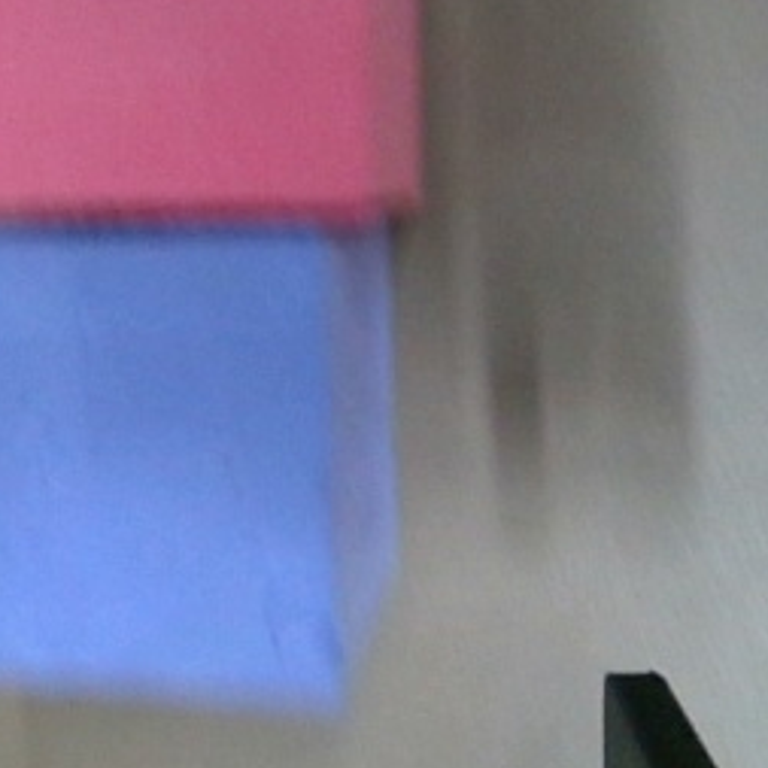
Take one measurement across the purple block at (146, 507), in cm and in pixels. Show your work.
True size ~ 6.1 cm
Edges: (143, 696), (151, 229)
Size in the image = sqrt((151 - 143)**2 + (696 - 229)**2) = 467 px
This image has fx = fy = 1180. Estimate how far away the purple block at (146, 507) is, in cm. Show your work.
Depth = focal length * true size / size in the image = 1180 * 6.1 / 467 = 15.4 cm
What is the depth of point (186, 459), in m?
0.15
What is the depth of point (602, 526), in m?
0.20
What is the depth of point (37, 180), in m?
0.15
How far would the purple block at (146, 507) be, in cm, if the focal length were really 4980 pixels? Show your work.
Depth = focal length * true size / size in the image = 4980 * 6.1 / 467 = 65.0 cm
